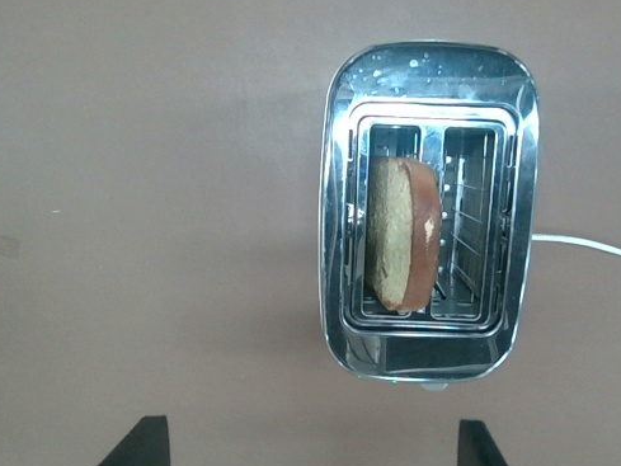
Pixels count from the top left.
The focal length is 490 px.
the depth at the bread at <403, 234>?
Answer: 31.5 cm
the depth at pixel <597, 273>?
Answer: 51.9 cm
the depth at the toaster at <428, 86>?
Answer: 33.3 cm
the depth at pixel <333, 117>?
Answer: 34.7 cm
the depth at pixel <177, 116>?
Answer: 54.0 cm
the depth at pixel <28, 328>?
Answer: 59.2 cm
